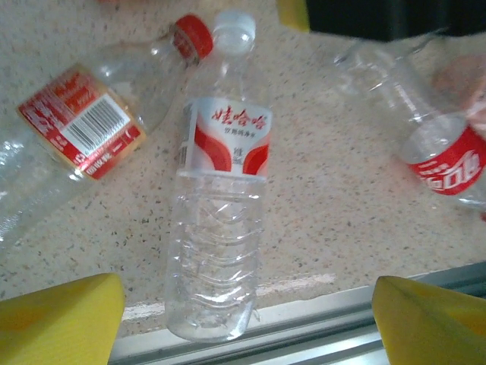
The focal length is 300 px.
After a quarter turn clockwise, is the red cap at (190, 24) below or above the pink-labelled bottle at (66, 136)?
below
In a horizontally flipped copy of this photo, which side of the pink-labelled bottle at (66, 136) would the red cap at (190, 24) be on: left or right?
left
